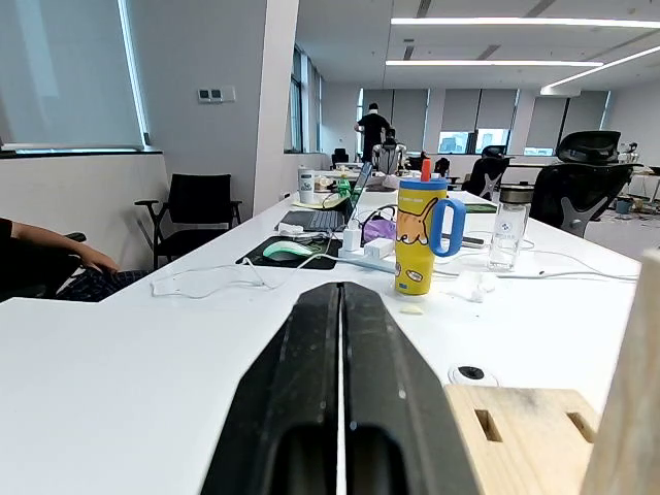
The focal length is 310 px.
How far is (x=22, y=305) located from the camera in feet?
1.716

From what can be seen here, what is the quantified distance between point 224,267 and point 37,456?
0.477m

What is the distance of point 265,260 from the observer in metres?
0.763

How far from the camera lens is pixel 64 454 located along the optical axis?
267mm

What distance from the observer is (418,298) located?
1.908ft

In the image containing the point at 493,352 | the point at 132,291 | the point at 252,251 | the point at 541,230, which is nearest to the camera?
the point at 493,352

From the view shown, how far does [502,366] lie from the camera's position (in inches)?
15.53

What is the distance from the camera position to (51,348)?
414mm

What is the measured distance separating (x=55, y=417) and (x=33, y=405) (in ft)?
0.123

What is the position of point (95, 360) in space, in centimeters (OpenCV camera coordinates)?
(-30.2, 11.3, 39.1)

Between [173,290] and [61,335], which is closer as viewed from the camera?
[61,335]

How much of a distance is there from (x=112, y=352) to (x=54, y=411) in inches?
4.09

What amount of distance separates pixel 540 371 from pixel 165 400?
1.431 ft

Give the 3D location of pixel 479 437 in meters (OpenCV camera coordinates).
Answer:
(0.120, 0.141, 0.264)

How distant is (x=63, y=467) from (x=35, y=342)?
25.7 cm

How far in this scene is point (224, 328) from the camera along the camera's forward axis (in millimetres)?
468

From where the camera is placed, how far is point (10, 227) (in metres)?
0.966

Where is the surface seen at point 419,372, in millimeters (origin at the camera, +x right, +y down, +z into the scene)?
(16, 20, 62)

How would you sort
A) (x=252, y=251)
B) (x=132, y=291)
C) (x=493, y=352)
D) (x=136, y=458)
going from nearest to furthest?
1. (x=136, y=458)
2. (x=493, y=352)
3. (x=132, y=291)
4. (x=252, y=251)

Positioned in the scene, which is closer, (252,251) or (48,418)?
(48,418)

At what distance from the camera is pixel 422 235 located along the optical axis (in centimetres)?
55.0

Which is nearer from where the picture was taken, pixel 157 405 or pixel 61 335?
pixel 157 405

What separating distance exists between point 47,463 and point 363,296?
0.343 metres
